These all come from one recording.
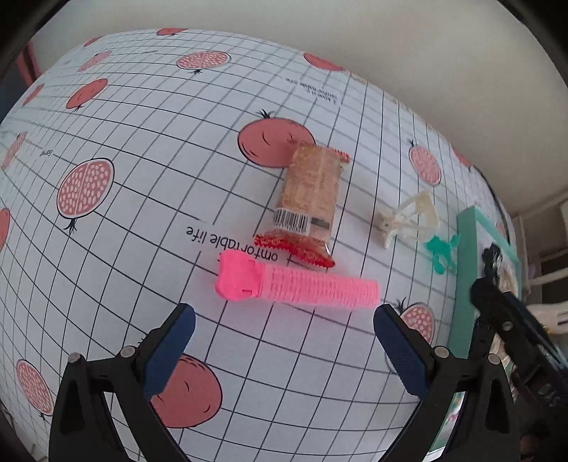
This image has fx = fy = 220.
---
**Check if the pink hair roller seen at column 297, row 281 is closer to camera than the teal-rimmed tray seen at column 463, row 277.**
Yes

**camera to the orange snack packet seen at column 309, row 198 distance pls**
Maybe 138 mm.

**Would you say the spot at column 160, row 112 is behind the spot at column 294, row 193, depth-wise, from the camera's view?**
Yes

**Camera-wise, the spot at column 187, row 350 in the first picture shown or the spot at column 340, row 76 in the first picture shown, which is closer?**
Pretty sure it's the spot at column 187, row 350 in the first picture shown.

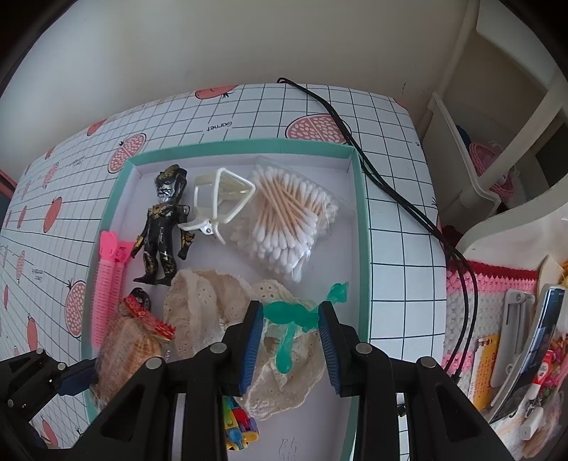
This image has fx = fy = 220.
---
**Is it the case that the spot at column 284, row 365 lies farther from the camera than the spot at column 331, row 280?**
No

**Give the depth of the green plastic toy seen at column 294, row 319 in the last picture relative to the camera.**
123 mm, roughly.

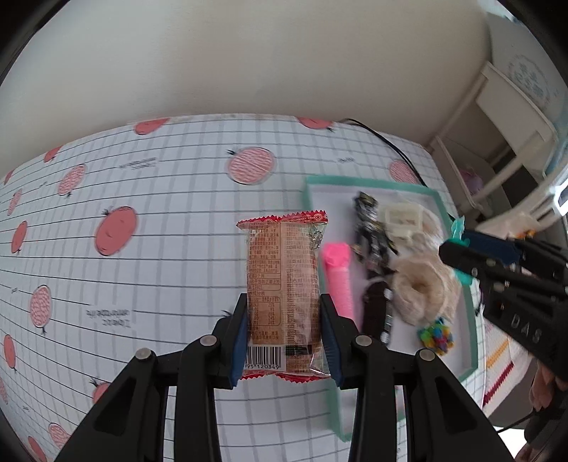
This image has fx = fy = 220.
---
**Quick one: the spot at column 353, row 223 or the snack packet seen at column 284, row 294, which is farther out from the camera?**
Farther: the spot at column 353, row 223

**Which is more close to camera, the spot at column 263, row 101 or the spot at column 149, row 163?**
The spot at column 149, row 163 is the nearer one.

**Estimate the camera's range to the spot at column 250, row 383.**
Maybe 177 mm.

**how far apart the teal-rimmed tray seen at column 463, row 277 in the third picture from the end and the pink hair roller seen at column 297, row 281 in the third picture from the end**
They're about 205 mm apart.

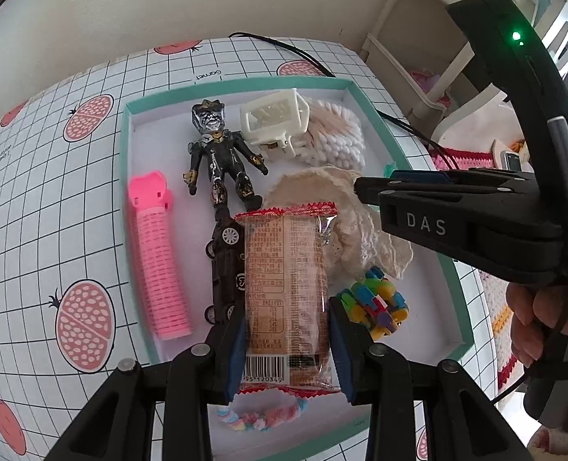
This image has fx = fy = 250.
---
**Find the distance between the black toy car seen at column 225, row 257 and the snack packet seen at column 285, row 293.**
The distance is about 48 mm.

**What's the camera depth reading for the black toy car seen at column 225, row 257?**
136 mm, roughly.

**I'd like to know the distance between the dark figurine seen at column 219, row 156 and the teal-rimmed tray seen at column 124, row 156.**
They're about 76 mm apart.

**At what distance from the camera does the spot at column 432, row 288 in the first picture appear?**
178 mm or so.

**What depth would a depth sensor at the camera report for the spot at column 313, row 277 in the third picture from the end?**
Approximately 155 mm.

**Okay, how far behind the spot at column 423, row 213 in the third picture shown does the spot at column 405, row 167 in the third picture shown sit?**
77 mm, approximately.

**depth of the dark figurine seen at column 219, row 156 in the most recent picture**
It's 161 mm away.

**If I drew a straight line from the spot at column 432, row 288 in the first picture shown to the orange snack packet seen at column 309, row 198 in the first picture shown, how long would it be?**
About 156 mm.

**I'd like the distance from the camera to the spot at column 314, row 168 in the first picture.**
Maybe 147 mm.

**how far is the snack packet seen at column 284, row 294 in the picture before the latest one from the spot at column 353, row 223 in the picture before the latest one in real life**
Around 183 mm, point to point.

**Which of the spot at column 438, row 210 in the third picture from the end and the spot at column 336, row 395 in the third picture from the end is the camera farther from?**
The farther one is the spot at column 438, row 210 in the third picture from the end.

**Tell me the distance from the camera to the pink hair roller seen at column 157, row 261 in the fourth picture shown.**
I'd estimate 132 mm.

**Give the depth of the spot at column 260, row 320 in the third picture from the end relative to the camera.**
I'd estimate 108 mm.

